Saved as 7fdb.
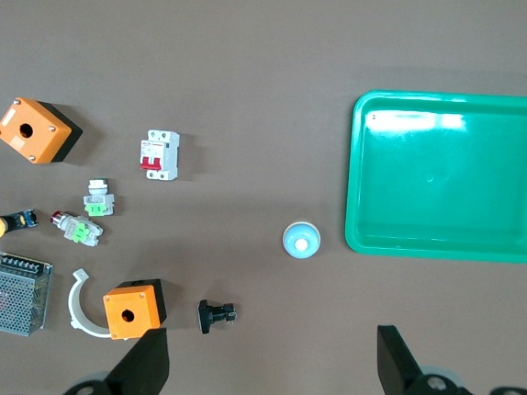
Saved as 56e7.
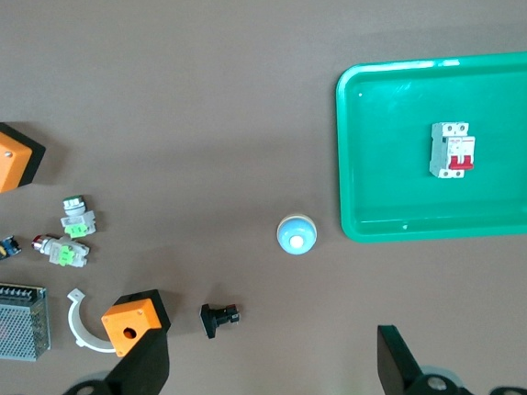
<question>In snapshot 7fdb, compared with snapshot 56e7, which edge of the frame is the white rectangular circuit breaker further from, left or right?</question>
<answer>Right</answer>
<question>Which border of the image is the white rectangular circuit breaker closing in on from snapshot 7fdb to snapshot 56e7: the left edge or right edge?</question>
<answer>Right edge</answer>
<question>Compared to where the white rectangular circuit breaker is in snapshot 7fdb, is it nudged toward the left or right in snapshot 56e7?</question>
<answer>Right</answer>
